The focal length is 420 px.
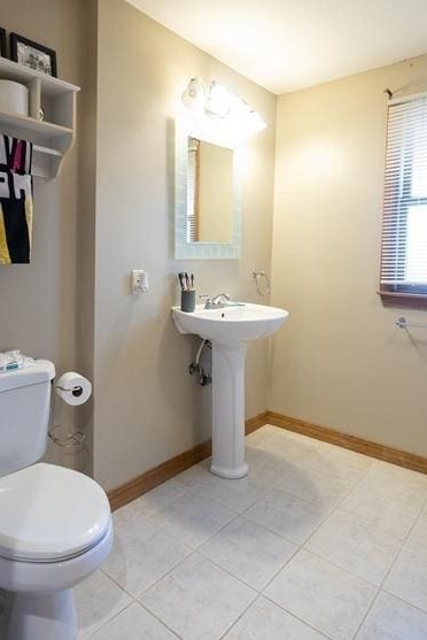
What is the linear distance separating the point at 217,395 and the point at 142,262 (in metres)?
0.80

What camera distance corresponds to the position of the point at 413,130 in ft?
7.38

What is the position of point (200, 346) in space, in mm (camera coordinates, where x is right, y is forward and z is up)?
(-77, 2365, -138)

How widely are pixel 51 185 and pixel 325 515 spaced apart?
1.92m

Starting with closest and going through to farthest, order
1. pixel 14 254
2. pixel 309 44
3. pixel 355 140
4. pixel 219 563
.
pixel 14 254
pixel 219 563
pixel 309 44
pixel 355 140

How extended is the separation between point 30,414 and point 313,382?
1845 mm

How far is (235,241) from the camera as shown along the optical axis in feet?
8.25

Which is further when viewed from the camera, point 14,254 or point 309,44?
point 309,44

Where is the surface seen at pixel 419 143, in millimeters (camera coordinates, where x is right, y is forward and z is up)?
(1130, 2242, 976)

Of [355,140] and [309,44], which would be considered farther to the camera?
[355,140]

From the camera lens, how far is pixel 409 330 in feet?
7.91

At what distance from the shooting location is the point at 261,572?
1705 millimetres

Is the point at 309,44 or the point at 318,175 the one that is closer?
the point at 309,44

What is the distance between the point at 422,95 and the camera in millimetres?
2187

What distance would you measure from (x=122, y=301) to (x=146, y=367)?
38cm

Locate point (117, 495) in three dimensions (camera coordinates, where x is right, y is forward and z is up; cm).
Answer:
(-45, 203, -81)

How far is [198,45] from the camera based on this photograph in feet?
6.86

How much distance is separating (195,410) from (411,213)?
164cm

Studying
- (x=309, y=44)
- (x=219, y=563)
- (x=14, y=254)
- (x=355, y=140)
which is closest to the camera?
(x=14, y=254)

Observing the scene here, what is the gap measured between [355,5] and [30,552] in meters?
2.36

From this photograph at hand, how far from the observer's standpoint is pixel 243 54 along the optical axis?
7.16 feet

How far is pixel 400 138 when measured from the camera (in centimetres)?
230

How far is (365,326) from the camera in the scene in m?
2.56
